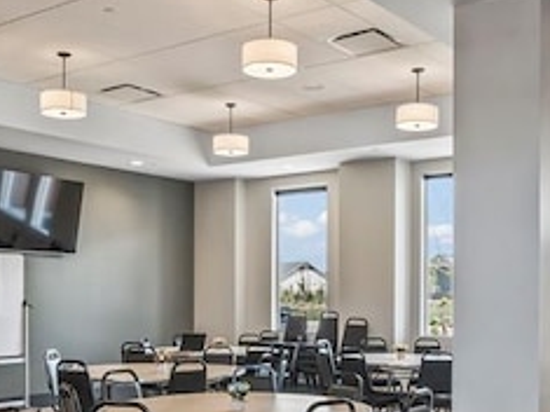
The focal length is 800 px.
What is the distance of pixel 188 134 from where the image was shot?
36.2ft

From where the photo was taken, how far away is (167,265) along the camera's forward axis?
12.2m

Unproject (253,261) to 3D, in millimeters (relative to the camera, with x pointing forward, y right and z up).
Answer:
(12231, -310, -860)

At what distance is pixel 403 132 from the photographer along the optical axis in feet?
31.0

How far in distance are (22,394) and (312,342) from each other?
12.3 ft

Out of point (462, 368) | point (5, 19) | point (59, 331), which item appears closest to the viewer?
point (462, 368)

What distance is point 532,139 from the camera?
187 inches

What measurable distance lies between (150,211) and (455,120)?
24.8 feet

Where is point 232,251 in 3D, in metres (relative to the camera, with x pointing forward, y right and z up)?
(12.13, -0.62, -0.71)

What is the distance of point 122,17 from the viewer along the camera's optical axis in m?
6.69

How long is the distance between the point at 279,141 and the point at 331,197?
4.73ft

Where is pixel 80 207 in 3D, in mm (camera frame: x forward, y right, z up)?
(10729, -2531, -49)

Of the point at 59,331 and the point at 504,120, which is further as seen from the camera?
the point at 59,331

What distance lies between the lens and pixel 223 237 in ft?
40.2

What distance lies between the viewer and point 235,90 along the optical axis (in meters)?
9.00

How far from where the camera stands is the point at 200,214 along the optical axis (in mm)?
12592

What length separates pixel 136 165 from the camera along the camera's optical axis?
11231mm

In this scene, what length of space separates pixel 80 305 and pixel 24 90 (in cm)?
317

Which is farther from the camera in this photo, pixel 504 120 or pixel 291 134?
pixel 291 134

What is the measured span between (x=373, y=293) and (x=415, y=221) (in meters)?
1.15

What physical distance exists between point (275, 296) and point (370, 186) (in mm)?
2400

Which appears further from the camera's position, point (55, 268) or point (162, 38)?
point (55, 268)

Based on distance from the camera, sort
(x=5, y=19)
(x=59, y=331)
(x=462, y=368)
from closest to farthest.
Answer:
(x=462, y=368) → (x=5, y=19) → (x=59, y=331)
